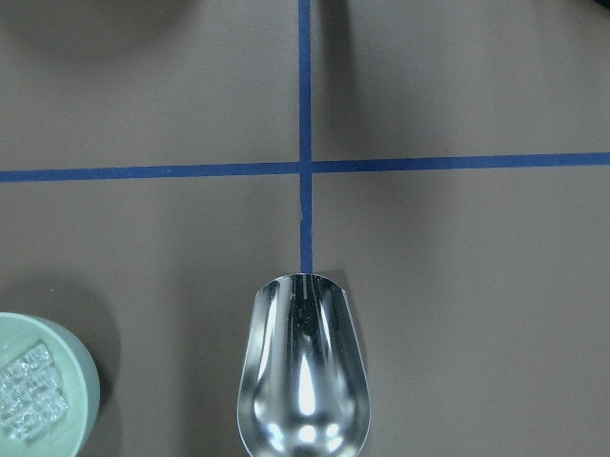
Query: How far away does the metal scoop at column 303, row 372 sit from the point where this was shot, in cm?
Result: 33
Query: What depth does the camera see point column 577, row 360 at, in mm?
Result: 347
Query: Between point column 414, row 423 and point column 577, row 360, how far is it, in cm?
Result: 14
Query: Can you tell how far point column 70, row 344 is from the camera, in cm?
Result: 35
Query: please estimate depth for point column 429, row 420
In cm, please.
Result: 35
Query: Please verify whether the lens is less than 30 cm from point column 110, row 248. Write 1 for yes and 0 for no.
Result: 0
